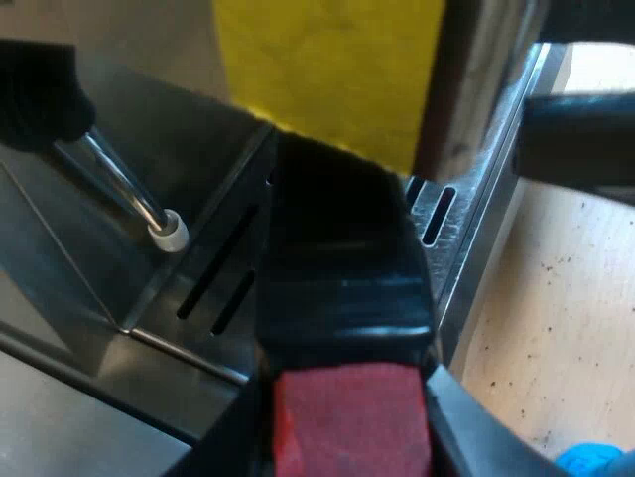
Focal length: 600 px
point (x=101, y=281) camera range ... 22.3 centimeters
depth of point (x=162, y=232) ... 22.6 centimeters
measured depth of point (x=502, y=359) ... 30.3 centimeters
